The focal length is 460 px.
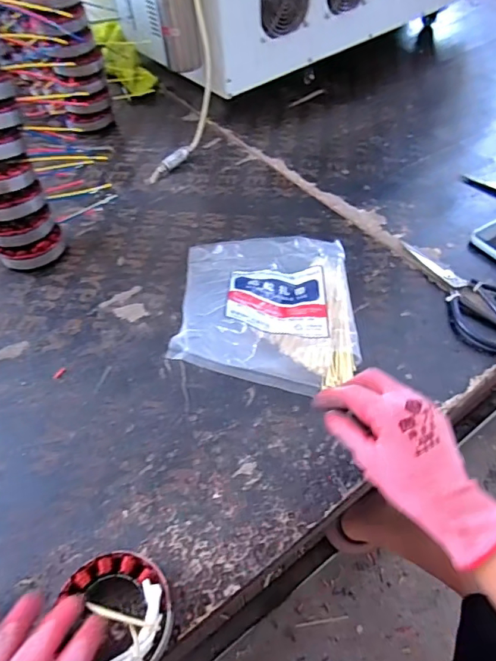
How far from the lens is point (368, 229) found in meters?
0.647

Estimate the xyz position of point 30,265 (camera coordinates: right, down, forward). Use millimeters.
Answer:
(-296, -89, 621)

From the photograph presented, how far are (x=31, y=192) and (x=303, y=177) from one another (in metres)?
0.399

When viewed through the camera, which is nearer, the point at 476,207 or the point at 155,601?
the point at 155,601

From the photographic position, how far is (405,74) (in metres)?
0.999

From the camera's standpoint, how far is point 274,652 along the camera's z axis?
800 mm

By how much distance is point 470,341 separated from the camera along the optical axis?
1.690 feet

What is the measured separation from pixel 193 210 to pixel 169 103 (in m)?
0.367

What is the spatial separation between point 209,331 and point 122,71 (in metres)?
0.725

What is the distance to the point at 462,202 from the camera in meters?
0.688

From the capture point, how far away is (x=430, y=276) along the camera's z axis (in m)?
0.580

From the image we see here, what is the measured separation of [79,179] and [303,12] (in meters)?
0.494

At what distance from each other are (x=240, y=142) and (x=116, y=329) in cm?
43.6

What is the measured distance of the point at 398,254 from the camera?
0.610 m

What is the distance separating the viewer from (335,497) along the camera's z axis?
1.357ft

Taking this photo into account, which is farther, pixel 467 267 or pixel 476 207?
pixel 476 207

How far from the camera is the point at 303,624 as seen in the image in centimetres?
82.1

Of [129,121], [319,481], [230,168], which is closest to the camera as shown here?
[319,481]

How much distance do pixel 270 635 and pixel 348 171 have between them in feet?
2.671

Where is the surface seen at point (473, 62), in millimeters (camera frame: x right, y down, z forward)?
(497, -590, 1006)

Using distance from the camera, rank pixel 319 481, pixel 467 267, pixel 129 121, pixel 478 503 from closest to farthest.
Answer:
1. pixel 478 503
2. pixel 319 481
3. pixel 467 267
4. pixel 129 121

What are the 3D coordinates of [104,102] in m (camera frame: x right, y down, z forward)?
(-0.260, -0.414, 0.830)

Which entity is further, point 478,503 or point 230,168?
point 230,168
